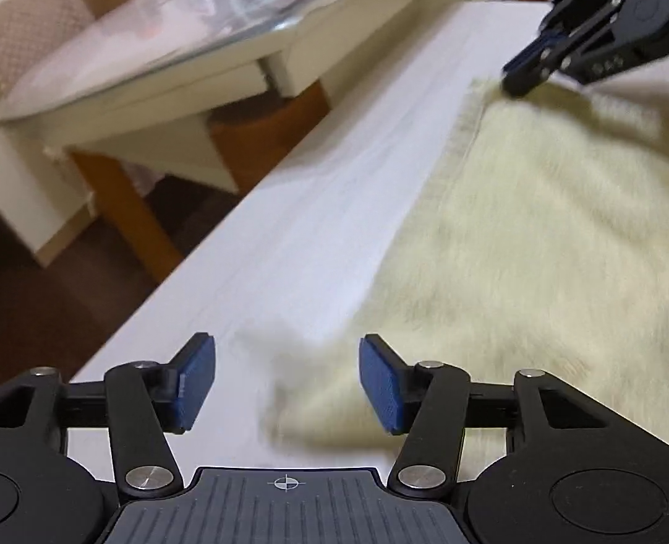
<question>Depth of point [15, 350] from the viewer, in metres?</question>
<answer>approximately 1.291 metres</answer>
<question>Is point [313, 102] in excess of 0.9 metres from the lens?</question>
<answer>no</answer>
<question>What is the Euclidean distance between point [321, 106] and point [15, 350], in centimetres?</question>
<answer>approximately 146.9 centimetres</answer>
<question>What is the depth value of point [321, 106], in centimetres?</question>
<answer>approximately 37.7 centimetres</answer>
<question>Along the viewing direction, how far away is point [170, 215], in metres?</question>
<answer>approximately 1.487 metres</answer>
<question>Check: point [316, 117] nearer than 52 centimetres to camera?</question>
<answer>yes</answer>
